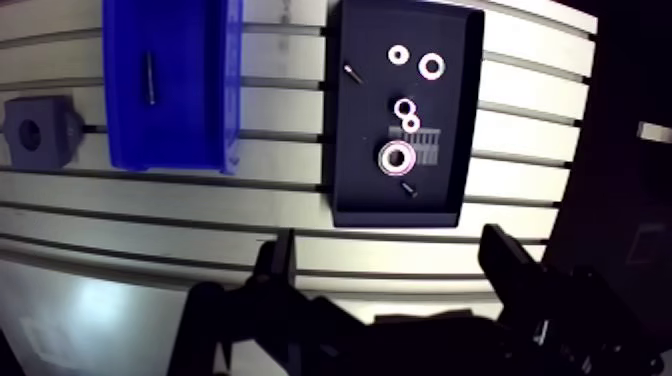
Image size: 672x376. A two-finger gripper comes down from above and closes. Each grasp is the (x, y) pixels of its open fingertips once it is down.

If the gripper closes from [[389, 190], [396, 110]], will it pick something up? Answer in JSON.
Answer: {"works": false, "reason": "blocked"}

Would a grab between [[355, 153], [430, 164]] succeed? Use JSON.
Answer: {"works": true}

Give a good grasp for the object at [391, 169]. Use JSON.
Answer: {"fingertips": [[370, 173], [418, 137]]}

